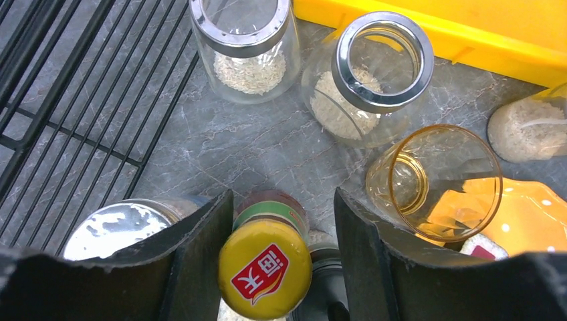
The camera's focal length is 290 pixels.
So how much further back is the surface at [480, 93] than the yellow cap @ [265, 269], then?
8.3 inches.
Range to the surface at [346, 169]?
11.5 inches.
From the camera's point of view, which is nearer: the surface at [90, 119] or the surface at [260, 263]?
The surface at [260, 263].
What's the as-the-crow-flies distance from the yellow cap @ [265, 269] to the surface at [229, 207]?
1.8 inches.
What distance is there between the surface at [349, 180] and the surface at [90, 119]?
10.4 inches.
